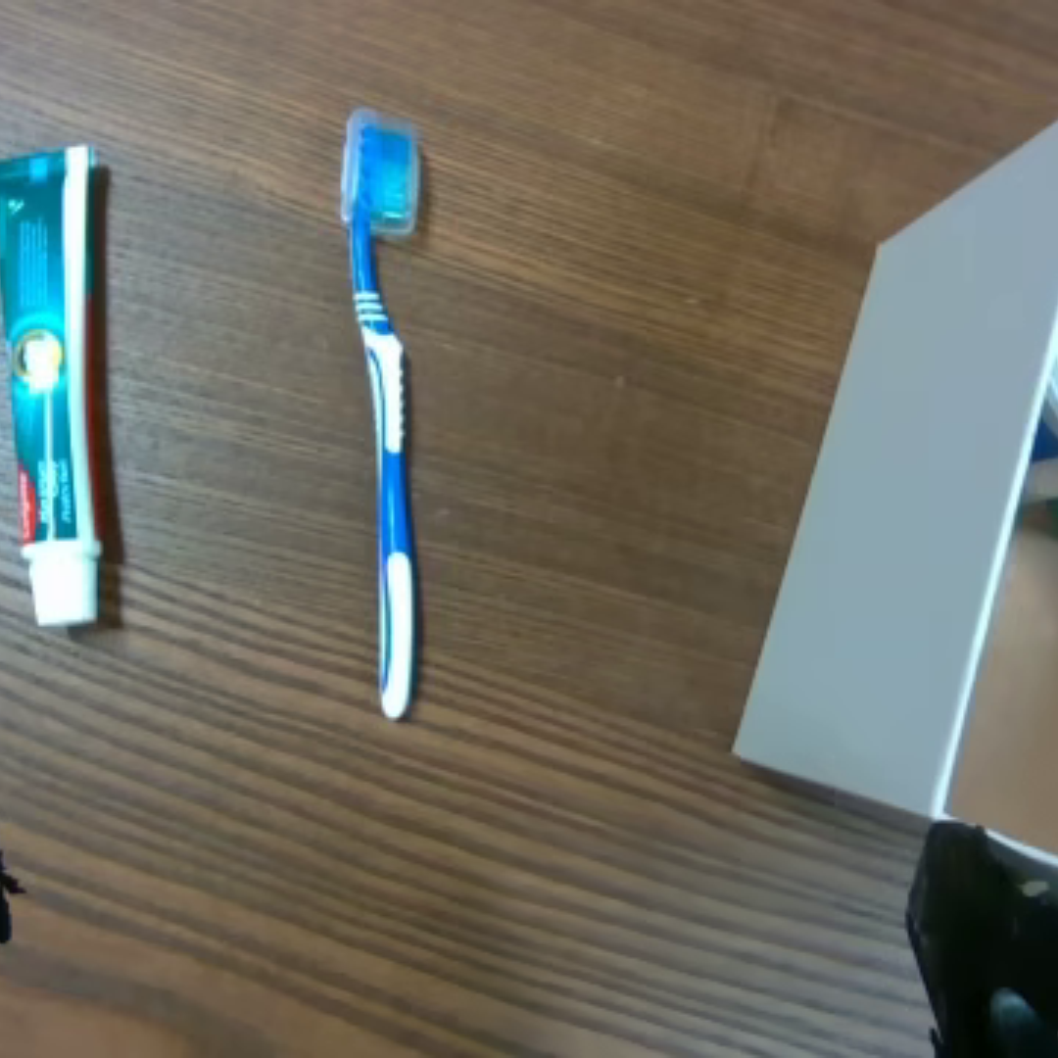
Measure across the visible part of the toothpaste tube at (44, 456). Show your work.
True size: about 14.3 cm
Endpoints: (40, 154), (47, 624)
Size in the image = sqrt((47 - 40)^2 + (624 - 154)^2) = 470 px
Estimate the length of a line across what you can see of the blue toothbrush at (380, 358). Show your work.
True size: about 18.4 cm
Endpoints: (380, 116), (380, 703)
Size in the image = 703 - 116 = 587 px
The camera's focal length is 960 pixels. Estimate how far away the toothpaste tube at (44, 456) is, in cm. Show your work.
Depth = focal length * true size / size in the image = 960 * 14.3 / 470 = 29.2 cm
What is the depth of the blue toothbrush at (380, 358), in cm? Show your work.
Depth = focal length * true size / size in the image = 960 * 18.4 / 587 = 30.1 cm
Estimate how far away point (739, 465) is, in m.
0.31
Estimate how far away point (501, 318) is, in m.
0.31
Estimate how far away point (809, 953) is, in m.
0.30
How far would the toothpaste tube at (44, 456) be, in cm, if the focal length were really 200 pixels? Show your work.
Depth = focal length * true size / size in the image = 200 * 14.3 / 470 = 6.1 cm
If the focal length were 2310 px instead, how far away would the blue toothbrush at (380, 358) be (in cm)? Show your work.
Depth = focal length * true size / size in the image = 2310 * 18.4 / 587 = 72.4 cm
